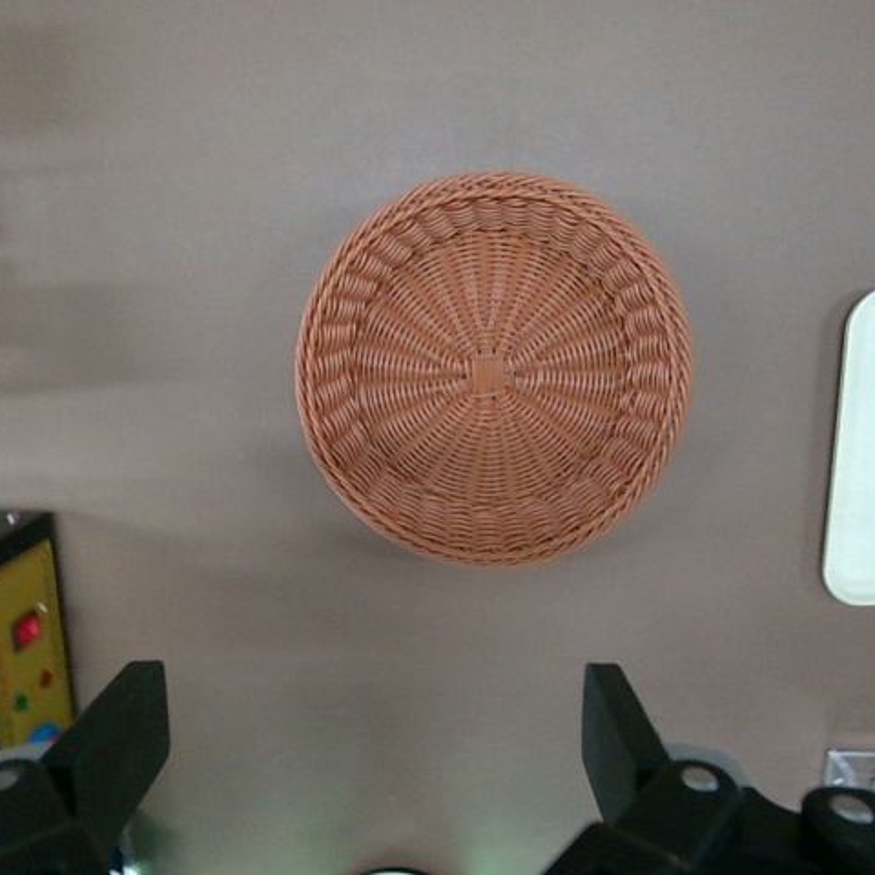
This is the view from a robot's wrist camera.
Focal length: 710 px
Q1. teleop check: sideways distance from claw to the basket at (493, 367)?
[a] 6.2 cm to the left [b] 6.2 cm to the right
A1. b

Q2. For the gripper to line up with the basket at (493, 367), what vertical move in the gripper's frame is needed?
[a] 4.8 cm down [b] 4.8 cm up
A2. b

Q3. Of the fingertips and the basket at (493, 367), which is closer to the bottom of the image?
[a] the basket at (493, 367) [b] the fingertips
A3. b

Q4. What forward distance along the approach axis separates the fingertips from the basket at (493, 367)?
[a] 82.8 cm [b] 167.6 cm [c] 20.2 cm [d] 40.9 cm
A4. d

